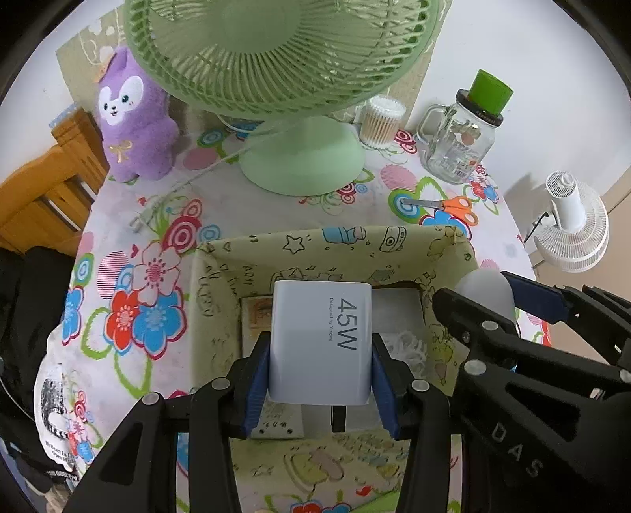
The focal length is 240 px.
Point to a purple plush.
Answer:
(134, 118)

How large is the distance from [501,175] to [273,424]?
74.0 centimetres

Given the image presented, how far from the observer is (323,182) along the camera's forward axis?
0.920 feet

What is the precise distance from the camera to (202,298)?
0.131 meters

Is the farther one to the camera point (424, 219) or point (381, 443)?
point (424, 219)

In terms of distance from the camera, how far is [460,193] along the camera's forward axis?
314 mm

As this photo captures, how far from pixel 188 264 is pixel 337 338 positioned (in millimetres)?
204

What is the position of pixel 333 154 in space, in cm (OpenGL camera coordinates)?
(2.1, 15.7, -28.6)

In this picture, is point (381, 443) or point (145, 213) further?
point (145, 213)

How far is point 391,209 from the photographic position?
0.283 meters

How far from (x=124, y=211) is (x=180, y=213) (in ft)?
0.353

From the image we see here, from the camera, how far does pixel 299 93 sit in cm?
13.2

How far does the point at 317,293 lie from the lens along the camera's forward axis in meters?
0.107

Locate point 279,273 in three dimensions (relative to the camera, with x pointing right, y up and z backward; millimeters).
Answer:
(-27, 1, -170)

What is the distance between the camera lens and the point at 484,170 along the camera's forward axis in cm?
35.2

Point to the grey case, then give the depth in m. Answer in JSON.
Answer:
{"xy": [487, 292], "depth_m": 0.104}

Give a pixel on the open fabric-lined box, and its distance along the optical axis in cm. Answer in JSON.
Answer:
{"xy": [276, 253], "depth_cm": 15.1}

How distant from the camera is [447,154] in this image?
0.275m

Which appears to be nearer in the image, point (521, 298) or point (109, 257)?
point (521, 298)

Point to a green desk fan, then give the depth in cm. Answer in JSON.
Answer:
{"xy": [304, 158], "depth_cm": 27.7}

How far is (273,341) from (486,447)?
0.091 metres
